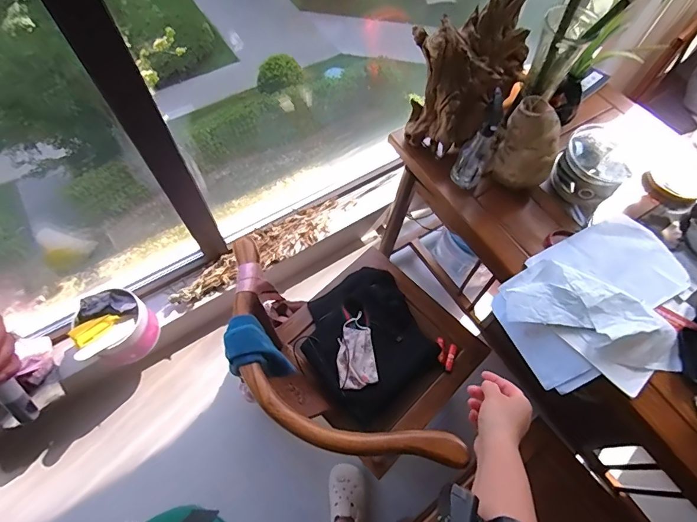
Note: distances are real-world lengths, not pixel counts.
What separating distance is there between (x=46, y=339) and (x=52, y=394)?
182 millimetres

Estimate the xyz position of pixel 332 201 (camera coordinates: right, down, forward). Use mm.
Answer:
(-63, -232, 1573)

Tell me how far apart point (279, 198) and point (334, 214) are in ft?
0.727

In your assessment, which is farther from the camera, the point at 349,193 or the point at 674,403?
the point at 349,193

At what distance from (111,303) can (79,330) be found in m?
0.108

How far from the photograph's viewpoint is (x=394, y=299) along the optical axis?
1.101m

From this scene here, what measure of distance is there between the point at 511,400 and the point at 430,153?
0.665m

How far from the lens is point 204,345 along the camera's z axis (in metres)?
1.482

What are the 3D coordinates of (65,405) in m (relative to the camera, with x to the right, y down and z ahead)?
(-0.955, 0.490, 1.373)

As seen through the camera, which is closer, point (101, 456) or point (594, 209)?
point (594, 209)

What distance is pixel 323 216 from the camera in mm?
1547

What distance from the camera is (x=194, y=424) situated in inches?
54.22

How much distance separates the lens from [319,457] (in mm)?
1315

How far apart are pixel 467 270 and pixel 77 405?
1.416 meters

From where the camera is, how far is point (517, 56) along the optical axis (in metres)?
0.892

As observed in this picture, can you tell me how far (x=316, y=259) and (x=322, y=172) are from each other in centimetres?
36.3

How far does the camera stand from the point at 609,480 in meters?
1.220

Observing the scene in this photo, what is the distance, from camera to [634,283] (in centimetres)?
84.8

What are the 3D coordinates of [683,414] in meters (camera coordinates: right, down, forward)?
(0.618, 0.284, 0.749)

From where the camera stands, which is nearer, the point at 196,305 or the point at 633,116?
the point at 633,116

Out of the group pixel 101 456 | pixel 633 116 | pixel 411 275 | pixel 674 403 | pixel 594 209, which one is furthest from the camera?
pixel 411 275

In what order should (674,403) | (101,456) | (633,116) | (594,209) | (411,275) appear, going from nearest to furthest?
(674,403), (594,209), (633,116), (101,456), (411,275)

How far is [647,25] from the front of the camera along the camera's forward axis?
49.34 inches
